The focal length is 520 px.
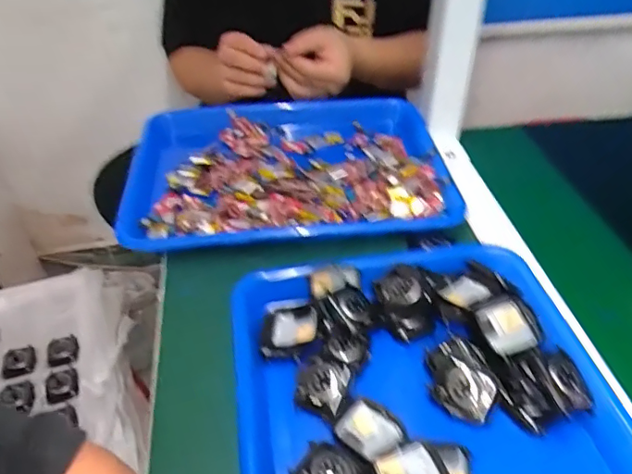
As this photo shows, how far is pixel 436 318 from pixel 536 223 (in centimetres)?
41.9

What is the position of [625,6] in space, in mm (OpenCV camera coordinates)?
(655, -487, 1102)

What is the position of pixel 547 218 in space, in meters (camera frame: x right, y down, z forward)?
(0.336, -0.028, 0.756)

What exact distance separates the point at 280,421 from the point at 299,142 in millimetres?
354

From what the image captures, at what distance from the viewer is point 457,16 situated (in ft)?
1.675

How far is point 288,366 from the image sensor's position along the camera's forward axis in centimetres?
39.1

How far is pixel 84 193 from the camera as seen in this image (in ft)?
4.562

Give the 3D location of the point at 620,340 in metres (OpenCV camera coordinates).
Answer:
(0.492, 0.167, 0.841)

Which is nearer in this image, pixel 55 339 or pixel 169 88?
pixel 55 339

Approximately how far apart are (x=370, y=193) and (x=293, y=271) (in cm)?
13.3

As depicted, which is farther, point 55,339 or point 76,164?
point 76,164

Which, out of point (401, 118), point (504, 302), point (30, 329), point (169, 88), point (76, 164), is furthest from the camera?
point (76, 164)

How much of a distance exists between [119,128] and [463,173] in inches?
36.63

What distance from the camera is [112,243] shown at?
4.529ft

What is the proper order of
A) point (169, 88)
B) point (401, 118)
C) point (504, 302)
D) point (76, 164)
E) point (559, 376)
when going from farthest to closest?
point (76, 164) → point (169, 88) → point (401, 118) → point (504, 302) → point (559, 376)

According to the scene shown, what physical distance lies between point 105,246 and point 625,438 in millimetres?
1317

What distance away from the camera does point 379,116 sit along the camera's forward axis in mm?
648

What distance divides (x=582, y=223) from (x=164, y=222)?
598mm

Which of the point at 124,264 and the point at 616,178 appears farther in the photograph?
the point at 124,264

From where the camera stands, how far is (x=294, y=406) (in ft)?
1.205

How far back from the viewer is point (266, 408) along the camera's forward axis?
373 millimetres

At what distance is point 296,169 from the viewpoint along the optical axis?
1.816 feet

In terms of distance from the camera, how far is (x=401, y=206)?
504 millimetres
